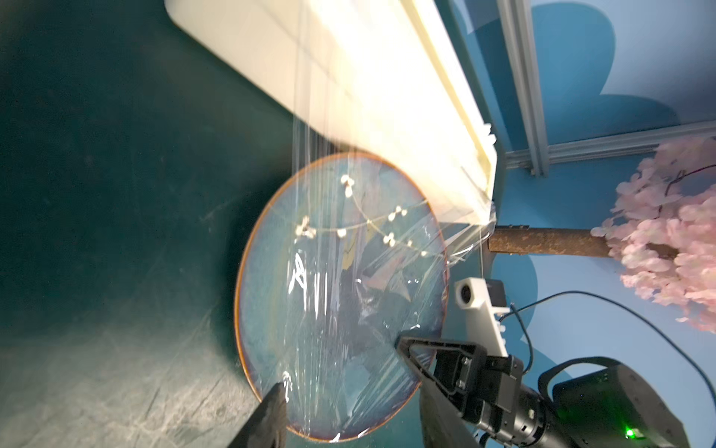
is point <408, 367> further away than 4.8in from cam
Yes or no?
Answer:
yes
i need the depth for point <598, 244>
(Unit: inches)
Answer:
18.0in
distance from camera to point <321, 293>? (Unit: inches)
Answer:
7.5in
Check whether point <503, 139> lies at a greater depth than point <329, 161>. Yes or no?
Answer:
yes
